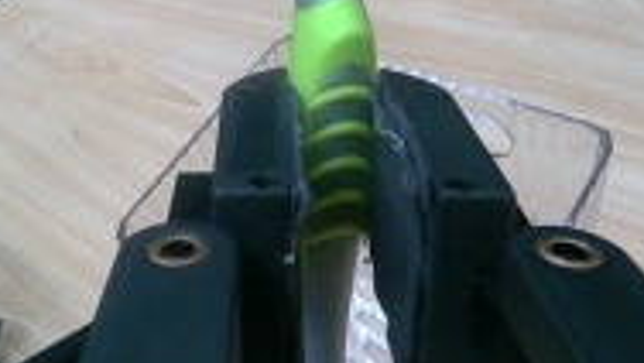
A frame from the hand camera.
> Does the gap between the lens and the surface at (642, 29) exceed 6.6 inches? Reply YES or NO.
YES.
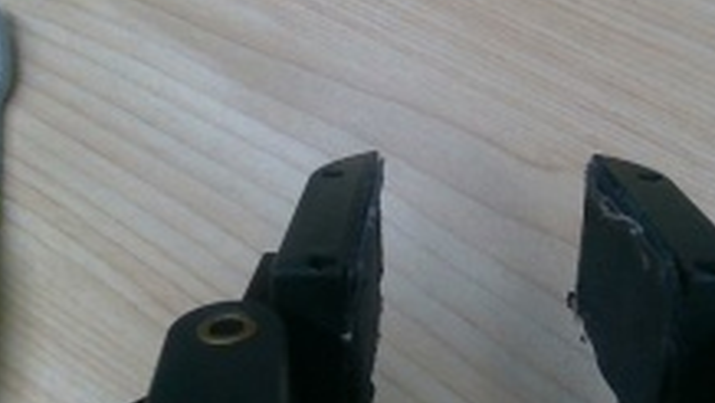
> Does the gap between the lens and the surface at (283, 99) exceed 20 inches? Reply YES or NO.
NO.
